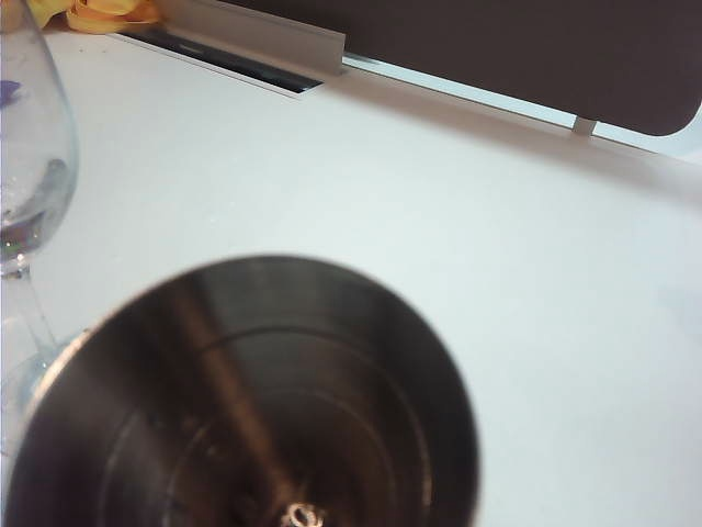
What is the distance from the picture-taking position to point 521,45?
56.8 centimetres

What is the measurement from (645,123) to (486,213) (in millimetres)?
250

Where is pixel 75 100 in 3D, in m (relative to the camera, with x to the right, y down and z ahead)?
(-0.316, -0.181, 0.561)

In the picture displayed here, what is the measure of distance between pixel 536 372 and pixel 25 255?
0.886 feet

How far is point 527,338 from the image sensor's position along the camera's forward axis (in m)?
0.324

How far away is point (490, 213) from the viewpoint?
442mm

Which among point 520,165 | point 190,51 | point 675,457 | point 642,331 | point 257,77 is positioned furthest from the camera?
point 190,51

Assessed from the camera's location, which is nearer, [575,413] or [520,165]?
[575,413]

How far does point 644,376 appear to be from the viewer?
0.307m

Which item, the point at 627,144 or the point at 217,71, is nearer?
the point at 627,144

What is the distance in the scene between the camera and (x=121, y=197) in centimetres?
41.6

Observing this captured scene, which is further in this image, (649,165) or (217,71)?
(217,71)

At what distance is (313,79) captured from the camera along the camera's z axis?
0.674 meters

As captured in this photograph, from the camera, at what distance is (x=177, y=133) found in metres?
0.516

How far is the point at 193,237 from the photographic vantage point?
38.2cm

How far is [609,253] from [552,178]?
12.3 cm

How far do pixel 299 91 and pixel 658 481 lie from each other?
55.0 centimetres

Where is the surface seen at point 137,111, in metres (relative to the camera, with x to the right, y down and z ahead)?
(-0.241, -0.165, 0.550)

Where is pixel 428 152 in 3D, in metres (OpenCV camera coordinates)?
(0.075, -0.116, 0.529)

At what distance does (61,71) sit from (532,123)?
1.923 feet

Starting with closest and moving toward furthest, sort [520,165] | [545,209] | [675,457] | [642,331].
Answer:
[675,457] < [642,331] < [545,209] < [520,165]

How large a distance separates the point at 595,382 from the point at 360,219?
21.3cm

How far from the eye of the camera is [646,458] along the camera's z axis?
26.2 cm
